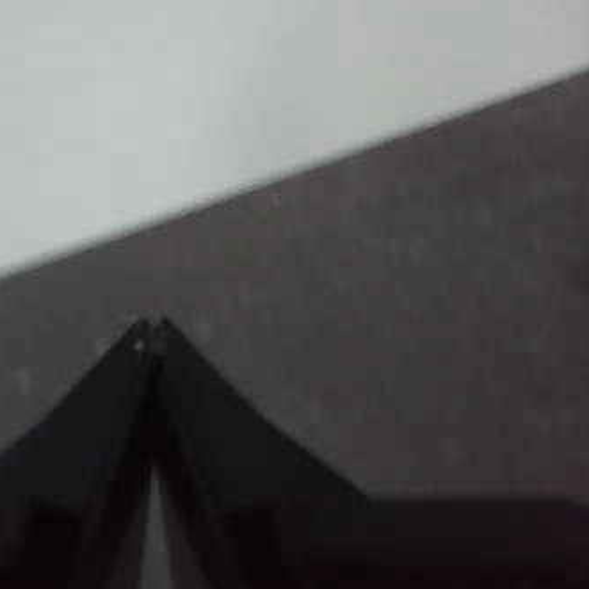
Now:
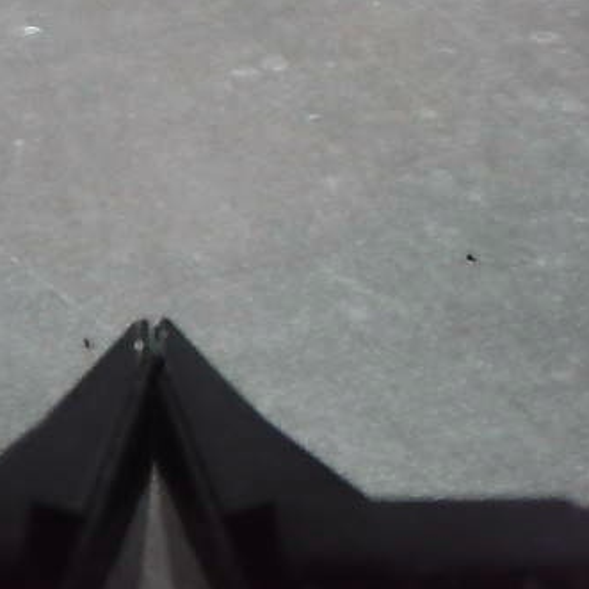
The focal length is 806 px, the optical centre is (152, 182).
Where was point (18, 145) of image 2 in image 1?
hidden
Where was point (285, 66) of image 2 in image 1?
[320, 420]
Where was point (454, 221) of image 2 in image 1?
hidden
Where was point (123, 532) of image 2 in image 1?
on the gripper
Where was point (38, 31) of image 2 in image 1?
hidden
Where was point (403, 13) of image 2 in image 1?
[407, 338]
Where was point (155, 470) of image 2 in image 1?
on the gripper
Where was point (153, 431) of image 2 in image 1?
on the gripper
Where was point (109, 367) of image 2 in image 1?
on the gripper
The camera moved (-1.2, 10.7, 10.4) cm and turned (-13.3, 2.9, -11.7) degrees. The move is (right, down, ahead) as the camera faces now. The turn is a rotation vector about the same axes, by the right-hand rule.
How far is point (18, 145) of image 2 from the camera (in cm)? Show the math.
Match in image 1: hidden, so can't triangulate
Depth ≈ 38.3 cm
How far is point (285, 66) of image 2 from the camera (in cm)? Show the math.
Match in image 1: (320, 420)
Lens distortion: small
With the camera's turn undone = (320, 420) rotated by (13.3, -2.9, 11.7) degrees = (241, 250)
Parallax in y = 250 - 66 = 184 px
Pixels from centre = 250 - 182 = 68 px
Depth = (focal length × move down - pixels from centre × move ahead) / parallax = (806 × 10.7 - 68 × 10.4) / 184 = (8624.2 - 707.2) / 184 = 7917 / 184 = 43.0 cm
